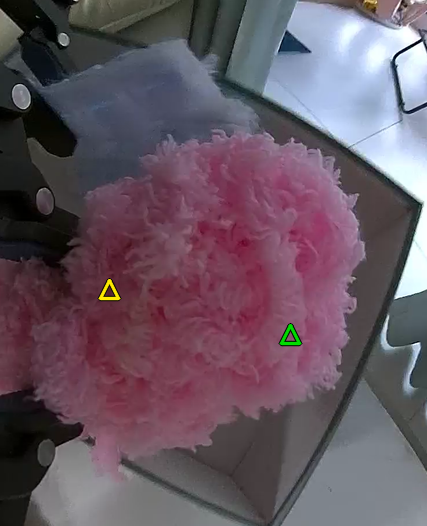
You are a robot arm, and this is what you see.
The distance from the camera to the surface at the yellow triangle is 0.082 metres.
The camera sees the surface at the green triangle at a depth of 0.081 metres.
